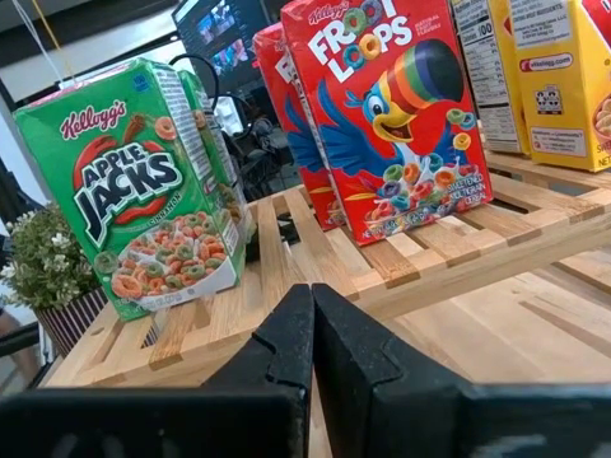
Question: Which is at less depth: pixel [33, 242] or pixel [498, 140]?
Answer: Pixel [498, 140].

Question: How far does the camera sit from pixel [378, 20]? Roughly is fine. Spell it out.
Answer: Nineteen centimetres.

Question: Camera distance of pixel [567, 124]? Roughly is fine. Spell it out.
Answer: Twenty-one centimetres.

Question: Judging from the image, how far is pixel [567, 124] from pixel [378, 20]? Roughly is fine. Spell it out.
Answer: Eleven centimetres.

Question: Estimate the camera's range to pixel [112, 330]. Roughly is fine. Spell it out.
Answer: Twenty-two centimetres.

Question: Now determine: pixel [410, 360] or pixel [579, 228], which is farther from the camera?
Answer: Pixel [579, 228].

